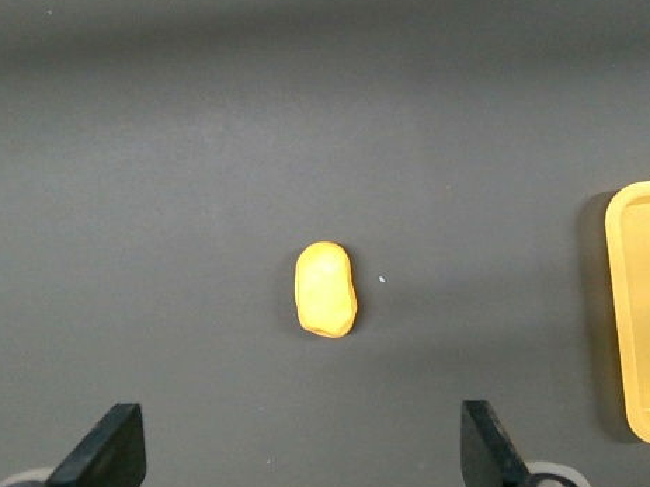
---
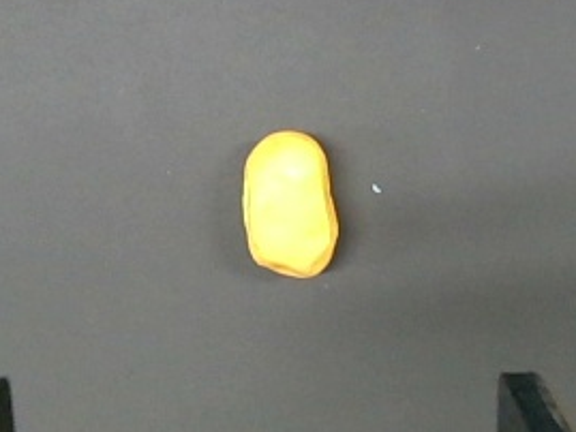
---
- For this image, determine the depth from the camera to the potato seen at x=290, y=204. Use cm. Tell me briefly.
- 51.0 cm from the camera.
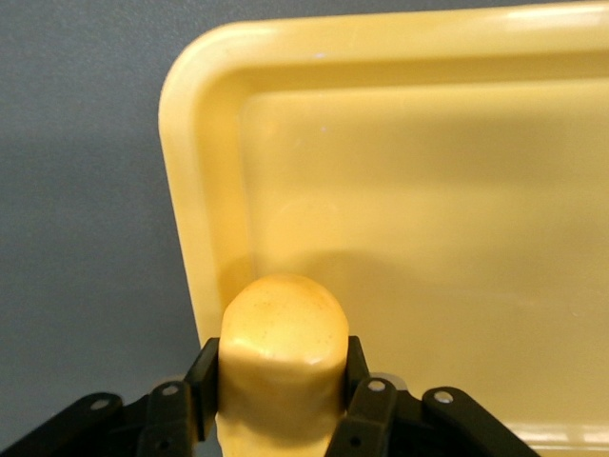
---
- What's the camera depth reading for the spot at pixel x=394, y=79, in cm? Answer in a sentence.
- It's about 15.2 cm away.
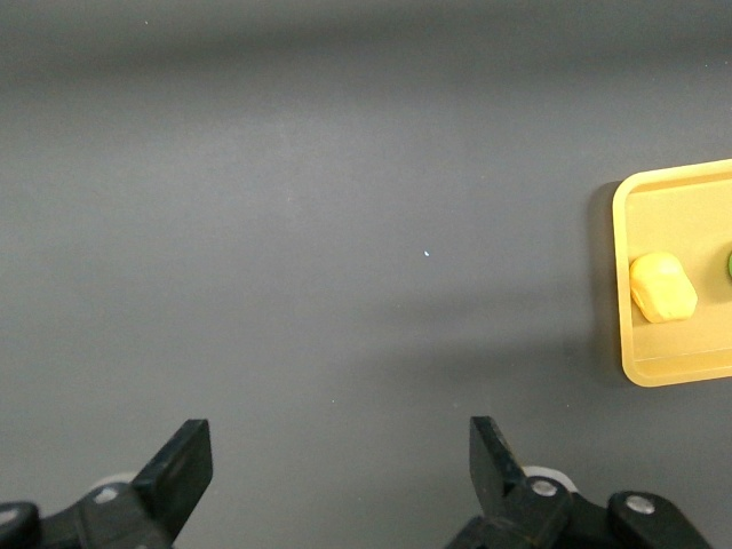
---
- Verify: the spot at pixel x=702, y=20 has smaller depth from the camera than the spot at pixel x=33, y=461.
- Yes
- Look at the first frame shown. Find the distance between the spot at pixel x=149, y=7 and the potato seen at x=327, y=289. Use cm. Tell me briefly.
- Looks like 33.2 cm.
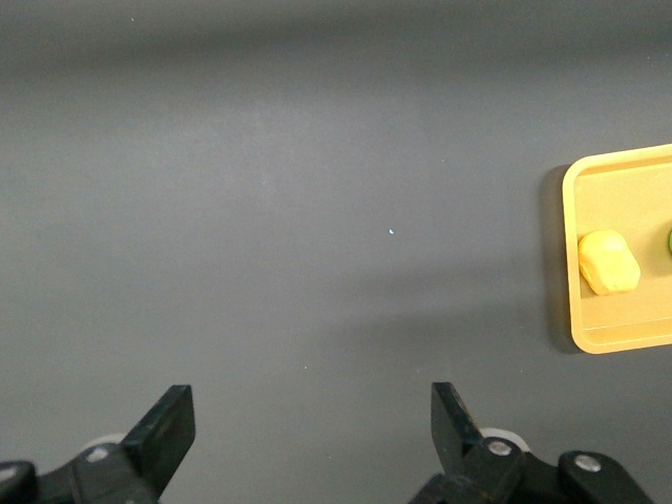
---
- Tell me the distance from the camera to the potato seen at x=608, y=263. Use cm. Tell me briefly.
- 50.7 cm from the camera.
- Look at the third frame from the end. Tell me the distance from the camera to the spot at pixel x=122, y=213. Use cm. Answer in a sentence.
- It's about 19.2 cm away.
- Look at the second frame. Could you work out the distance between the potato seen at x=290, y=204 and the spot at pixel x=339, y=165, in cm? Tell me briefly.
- Looks like 6.4 cm.
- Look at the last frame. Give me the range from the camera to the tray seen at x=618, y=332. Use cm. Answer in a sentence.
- That's 56.2 cm.
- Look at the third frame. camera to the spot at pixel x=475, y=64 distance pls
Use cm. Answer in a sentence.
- The camera is 13.9 cm from the spot at pixel x=475, y=64.
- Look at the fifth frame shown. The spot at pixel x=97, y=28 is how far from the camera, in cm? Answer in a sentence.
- The spot at pixel x=97, y=28 sits about 51.4 cm away.
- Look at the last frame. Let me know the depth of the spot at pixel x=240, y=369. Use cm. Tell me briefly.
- Maybe 58.3 cm.
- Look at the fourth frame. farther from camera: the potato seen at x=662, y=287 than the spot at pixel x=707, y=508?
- No
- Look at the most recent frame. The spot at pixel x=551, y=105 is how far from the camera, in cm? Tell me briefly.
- Maybe 52.7 cm.
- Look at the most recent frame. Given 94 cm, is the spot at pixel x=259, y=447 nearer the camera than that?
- Yes
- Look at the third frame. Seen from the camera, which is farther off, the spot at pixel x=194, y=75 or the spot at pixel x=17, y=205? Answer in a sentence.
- I'd go with the spot at pixel x=17, y=205.
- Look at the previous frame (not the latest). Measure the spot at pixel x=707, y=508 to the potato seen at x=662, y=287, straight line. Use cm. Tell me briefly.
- Looks like 34.3 cm.
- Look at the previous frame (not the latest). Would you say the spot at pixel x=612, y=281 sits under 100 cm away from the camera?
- Yes
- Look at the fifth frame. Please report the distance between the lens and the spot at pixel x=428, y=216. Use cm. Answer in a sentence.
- Its depth is about 54.9 cm.
